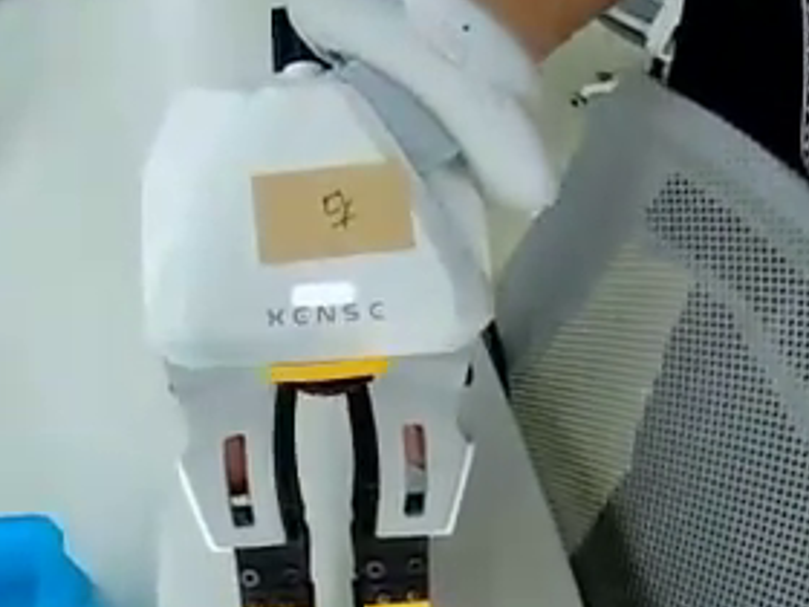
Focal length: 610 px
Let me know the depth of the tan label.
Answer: 12 centimetres or so.
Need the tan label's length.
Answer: around 3 centimetres
